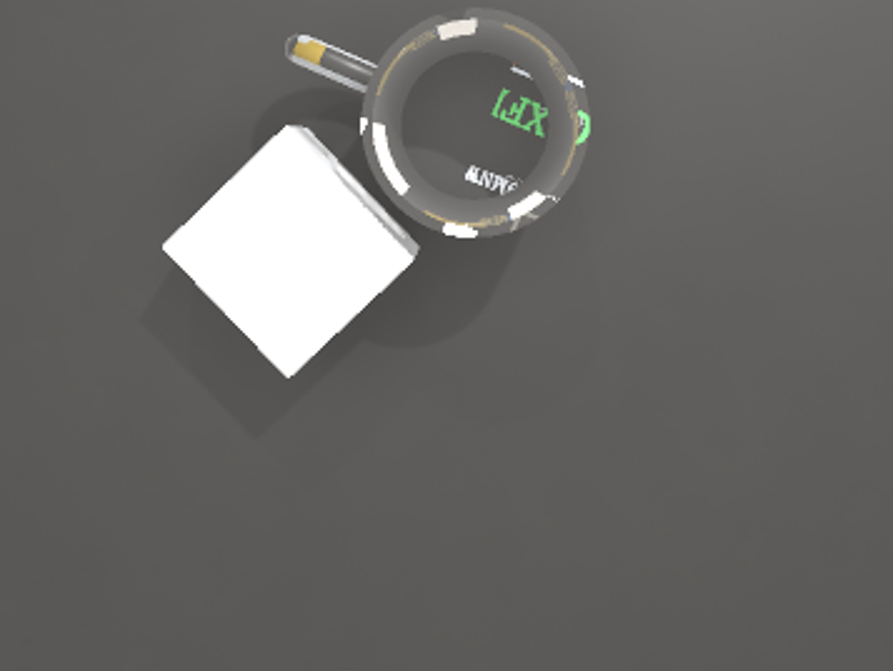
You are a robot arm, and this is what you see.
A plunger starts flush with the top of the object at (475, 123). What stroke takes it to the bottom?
Roughly 2.4 inches
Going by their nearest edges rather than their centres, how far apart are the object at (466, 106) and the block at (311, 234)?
Roughly 0.4 inches
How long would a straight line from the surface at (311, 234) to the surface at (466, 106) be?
Roughly 3.2 inches
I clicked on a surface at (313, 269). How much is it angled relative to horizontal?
Roughly 0 degrees
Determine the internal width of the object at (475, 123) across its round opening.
Roughly 2.6 inches
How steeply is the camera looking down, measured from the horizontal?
Roughly 80 degrees
